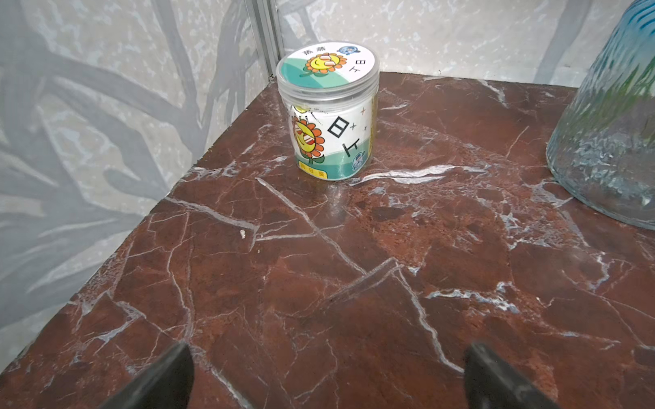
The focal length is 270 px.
| the surface at (276, 17) depth (from camera) (cm) | 41 |
| the surface at (408, 386) camera distance (cm) | 15 |
| the surface at (98, 322) distance from viewpoint (cm) | 19 |
| estimated depth of the surface at (378, 8) (cm) | 37 |
| estimated depth of the surface at (423, 345) (cm) | 17 |
